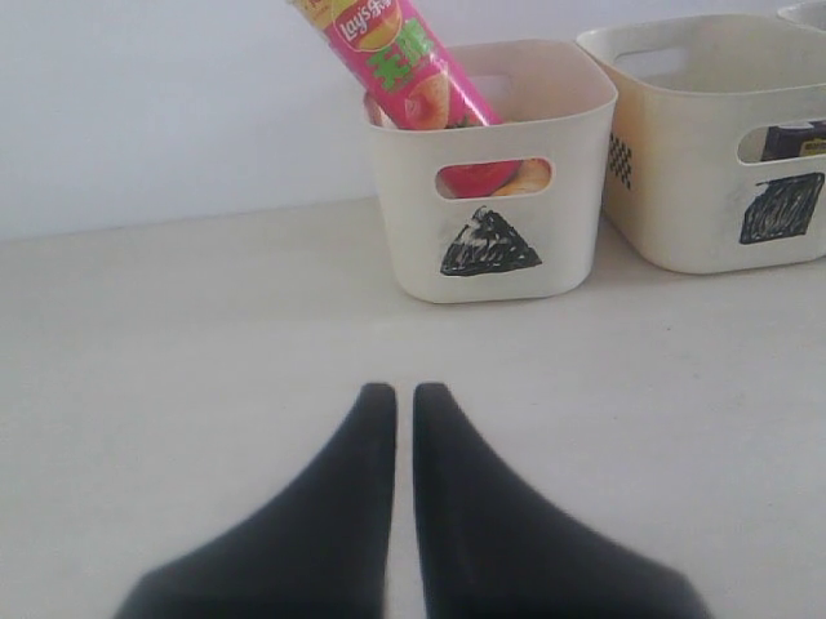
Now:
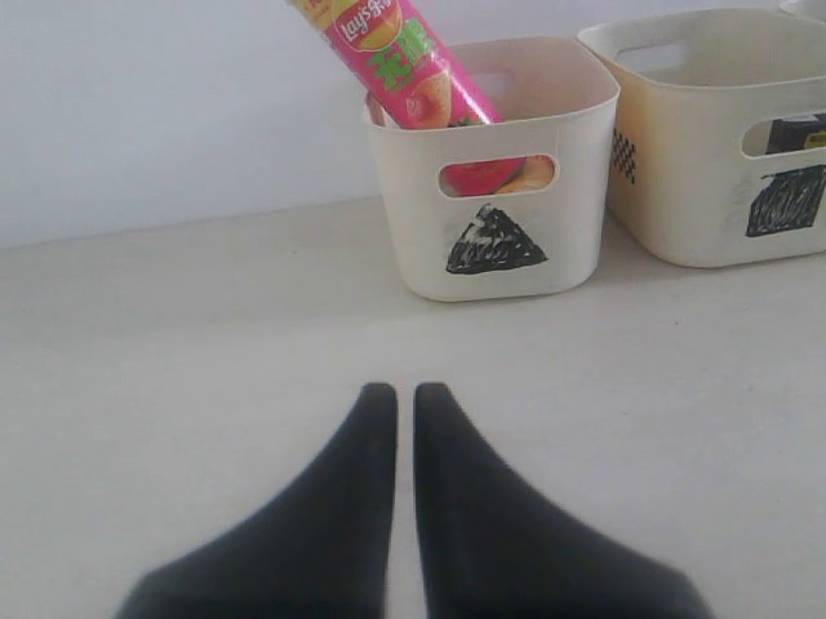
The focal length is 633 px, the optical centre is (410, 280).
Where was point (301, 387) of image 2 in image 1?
[294, 386]
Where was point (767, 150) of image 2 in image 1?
[762, 157]
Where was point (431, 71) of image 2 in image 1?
[430, 72]
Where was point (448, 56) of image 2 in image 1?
[447, 57]
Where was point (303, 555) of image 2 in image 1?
on the gripper
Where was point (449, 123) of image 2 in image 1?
[447, 124]
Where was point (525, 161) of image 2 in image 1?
[522, 164]
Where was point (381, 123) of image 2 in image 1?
[378, 123]
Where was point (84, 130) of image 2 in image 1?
[81, 125]
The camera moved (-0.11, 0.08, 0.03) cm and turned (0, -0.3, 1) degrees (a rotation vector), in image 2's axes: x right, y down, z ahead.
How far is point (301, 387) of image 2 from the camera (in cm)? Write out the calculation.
Same point in image 1: (294, 386)
Lens distortion: small
With the camera's turn undone = (294, 386) rotated by (0, 0.3, -1) degrees = (299, 388)
Shift in x = 299 - 301 = -2 px, too small to triangulate
Depth ≈ 42.6 cm
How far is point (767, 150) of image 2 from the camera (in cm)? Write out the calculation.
Same point in image 1: (762, 157)
Lens distortion: small
With the camera's turn undone = (762, 157) rotated by (0, 0.3, -1) degrees = (764, 150)
Shift in x = 764 - 767 = -3 px, too small to triangulate
Depth ≈ 45.3 cm
